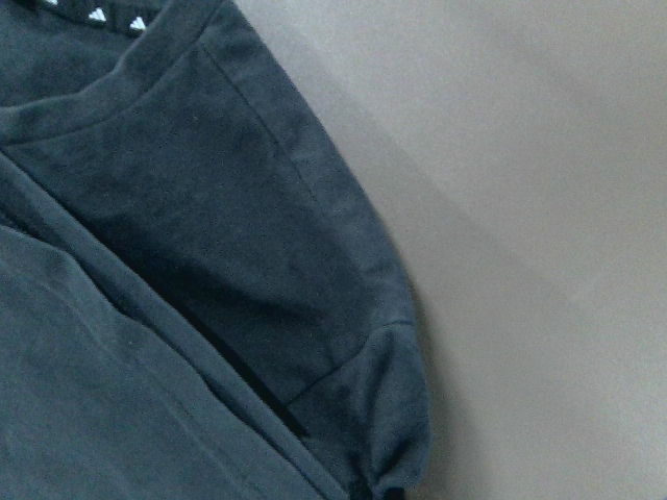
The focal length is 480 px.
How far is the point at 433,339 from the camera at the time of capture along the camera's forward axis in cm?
17.7

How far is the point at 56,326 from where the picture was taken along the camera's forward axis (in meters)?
0.20

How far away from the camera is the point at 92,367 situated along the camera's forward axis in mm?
200

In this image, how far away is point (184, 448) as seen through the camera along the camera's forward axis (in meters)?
0.19

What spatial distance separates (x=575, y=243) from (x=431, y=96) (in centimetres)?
7.2

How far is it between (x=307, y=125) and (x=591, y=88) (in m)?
0.10

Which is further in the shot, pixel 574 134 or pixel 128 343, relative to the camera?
pixel 128 343

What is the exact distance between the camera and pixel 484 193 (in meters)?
0.17

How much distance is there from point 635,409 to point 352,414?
0.326 ft

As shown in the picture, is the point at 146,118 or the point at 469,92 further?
the point at 146,118

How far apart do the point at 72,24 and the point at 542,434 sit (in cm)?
24.1

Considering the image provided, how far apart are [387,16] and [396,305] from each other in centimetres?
10.5

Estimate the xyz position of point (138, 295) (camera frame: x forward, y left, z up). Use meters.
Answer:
(0.190, 0.077, -0.018)

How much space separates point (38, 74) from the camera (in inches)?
7.65

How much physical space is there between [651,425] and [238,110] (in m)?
0.19

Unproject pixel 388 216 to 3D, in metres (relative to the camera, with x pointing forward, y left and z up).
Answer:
(0.177, -0.020, 0.012)

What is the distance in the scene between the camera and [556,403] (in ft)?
0.56

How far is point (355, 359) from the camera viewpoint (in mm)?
181

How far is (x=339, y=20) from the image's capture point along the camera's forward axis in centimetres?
17.6

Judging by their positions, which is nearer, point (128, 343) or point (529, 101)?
point (529, 101)

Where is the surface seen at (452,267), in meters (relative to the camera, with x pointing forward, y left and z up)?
(0.175, -0.043, -0.007)
